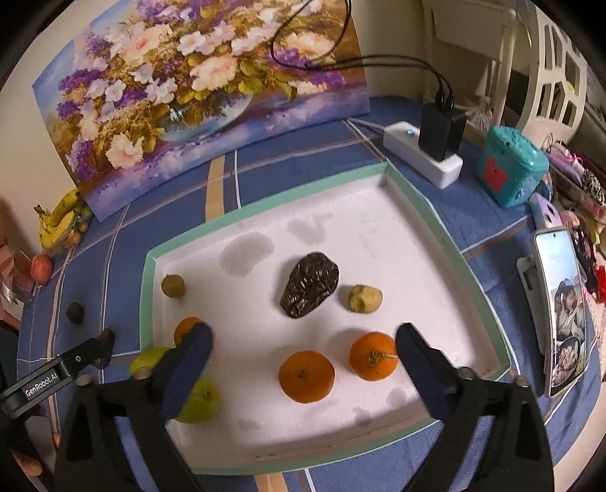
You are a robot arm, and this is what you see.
<question>Can you tell how far the spot at column 219, row 352 is from the camera? Measure in metres. Just the number.</question>
<answer>0.186</answer>
<question>Under 0.16 meters from the camera, the spot at column 322, row 223? Reply YES or NO.</question>
<answer>NO</answer>
<question>Quick check: how far is the spot at column 219, row 153 from the spot at column 219, row 352? Measure in metres. Just the number.</question>
<answer>0.317</answer>
<question>Quick one: depth of the spot at column 180, row 109? Measure in metres. Just the number.</question>
<answer>0.276</answer>
<question>Which is the closer of the two, the spot at column 219, row 153 or the spot at column 313, row 305?</question>
<answer>spot at column 313, row 305</answer>
<question>Determine whether the spot at column 210, row 84 is positioned at a distance of less than 0.5 meters from the camera. Reply YES or NO.</question>
<answer>YES</answer>
